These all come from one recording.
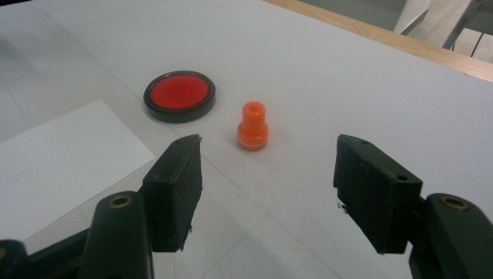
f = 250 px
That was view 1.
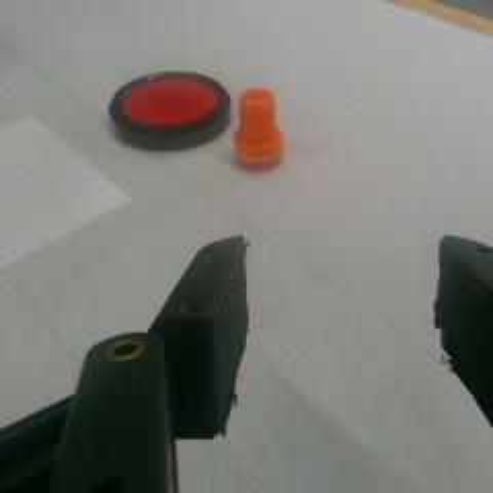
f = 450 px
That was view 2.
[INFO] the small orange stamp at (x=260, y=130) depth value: 22.6cm
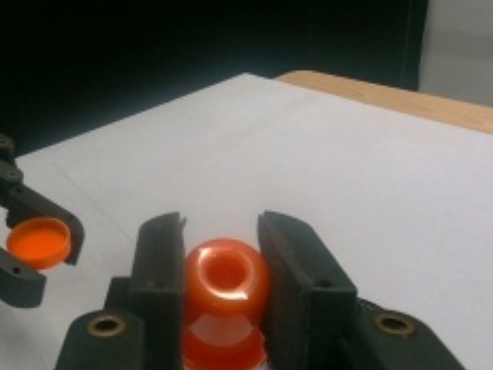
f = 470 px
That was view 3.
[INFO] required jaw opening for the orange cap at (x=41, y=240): 2.7cm
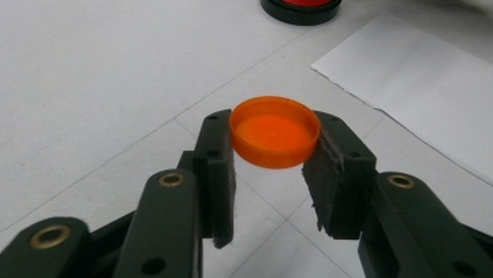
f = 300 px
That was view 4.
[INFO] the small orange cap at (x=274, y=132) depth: 10.5cm
